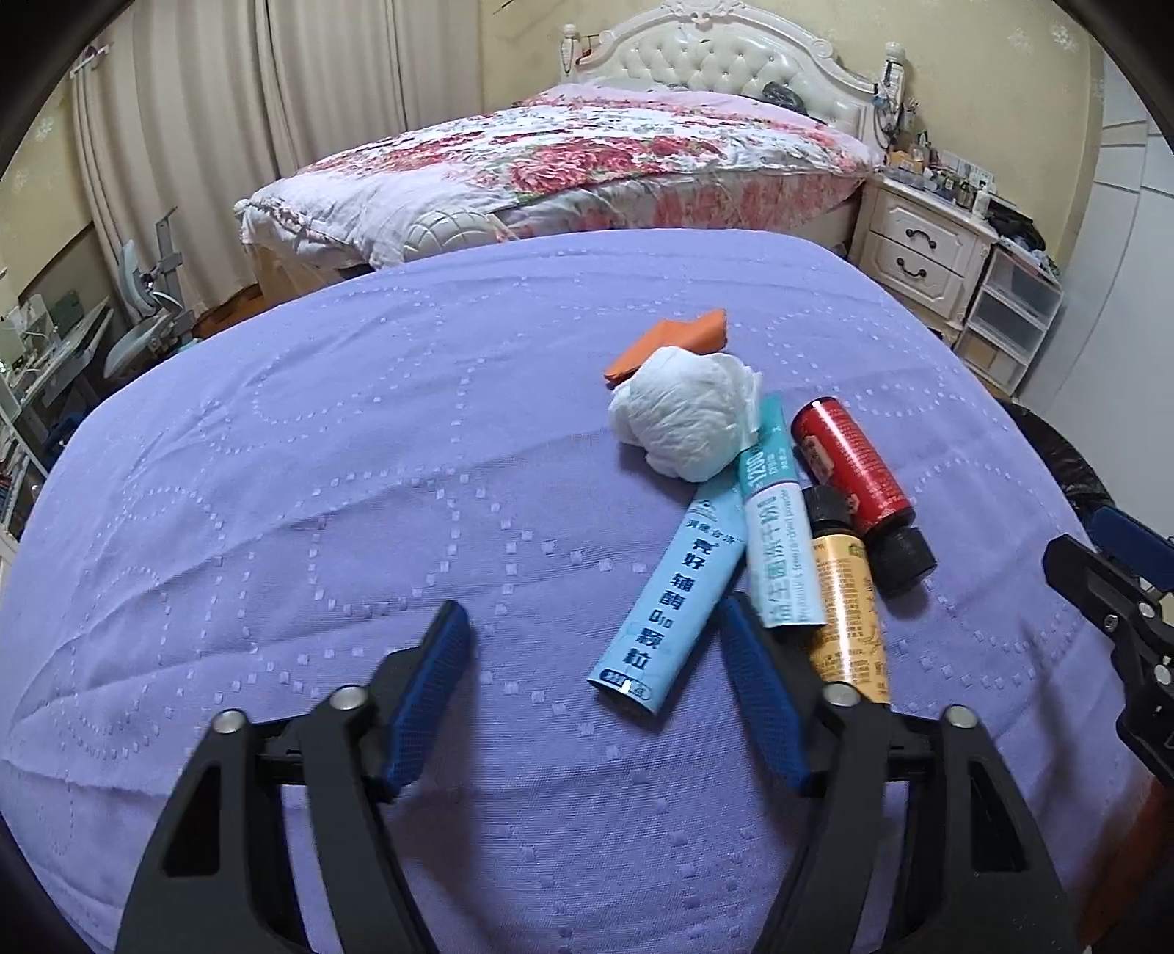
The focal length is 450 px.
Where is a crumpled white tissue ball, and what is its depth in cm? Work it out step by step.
Location: (683, 415)
Edges: (640, 365), (741, 450)
Size in the image = √((741 − 640)² + (450 − 365)²) = 132 px
Physical size ≈ 4.2 cm
Distance = focal length × physical size ÷ size in the image = 450 × 4.2 ÷ 132 = 14.3 cm
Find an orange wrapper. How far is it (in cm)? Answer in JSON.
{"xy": [672, 335], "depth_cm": 17.6}
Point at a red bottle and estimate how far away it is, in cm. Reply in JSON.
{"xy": [858, 478], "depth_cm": 12.6}
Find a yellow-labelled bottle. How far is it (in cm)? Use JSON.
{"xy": [844, 610], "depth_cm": 9.7}
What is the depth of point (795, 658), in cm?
8.3
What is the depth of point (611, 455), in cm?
15.7
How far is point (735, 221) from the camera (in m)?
0.719
